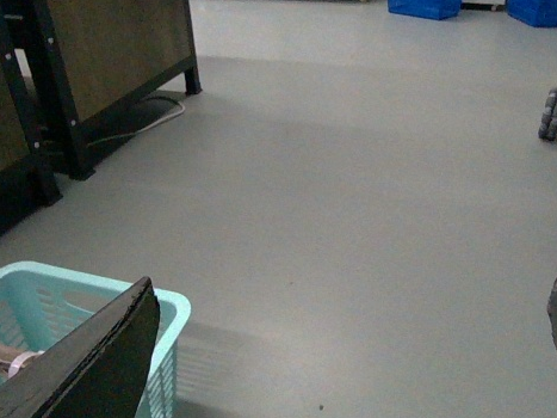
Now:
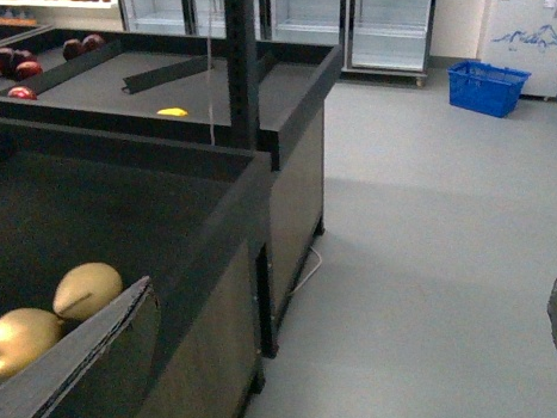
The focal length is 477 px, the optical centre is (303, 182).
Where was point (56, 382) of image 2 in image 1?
on the gripper
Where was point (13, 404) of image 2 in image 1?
on the gripper
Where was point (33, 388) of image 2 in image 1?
on the gripper
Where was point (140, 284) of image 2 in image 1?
on the gripper
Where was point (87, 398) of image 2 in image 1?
on the gripper
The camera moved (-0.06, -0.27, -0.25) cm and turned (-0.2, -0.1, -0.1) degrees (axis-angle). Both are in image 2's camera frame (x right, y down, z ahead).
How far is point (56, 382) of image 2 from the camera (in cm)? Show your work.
Same point in image 1: it moves with the camera, so can't triangulate
Depth ~ 6.9 cm
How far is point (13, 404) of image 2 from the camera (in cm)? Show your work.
Same point in image 1: it moves with the camera, so can't triangulate
Depth ~ 6.6 cm
